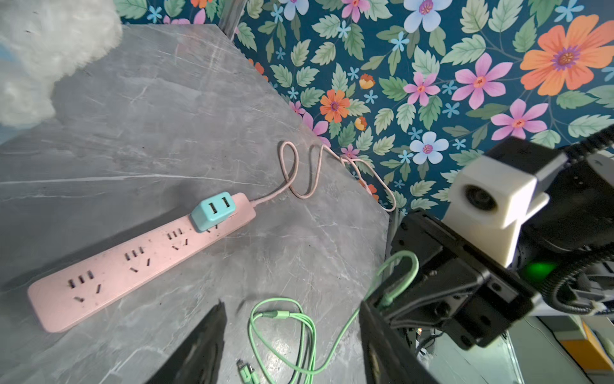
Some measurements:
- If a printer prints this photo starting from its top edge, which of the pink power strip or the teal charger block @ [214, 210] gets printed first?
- The teal charger block
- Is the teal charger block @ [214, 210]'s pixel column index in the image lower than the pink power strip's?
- No
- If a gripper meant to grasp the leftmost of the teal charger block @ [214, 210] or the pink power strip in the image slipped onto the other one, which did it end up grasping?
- The teal charger block
